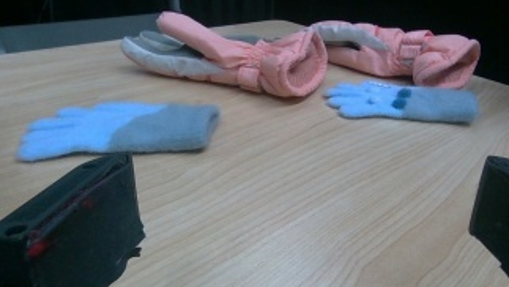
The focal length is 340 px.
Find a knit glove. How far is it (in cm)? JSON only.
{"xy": [120, 130], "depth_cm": 24.5}
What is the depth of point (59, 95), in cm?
31.5
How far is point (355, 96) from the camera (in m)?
0.325
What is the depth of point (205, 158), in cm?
23.7
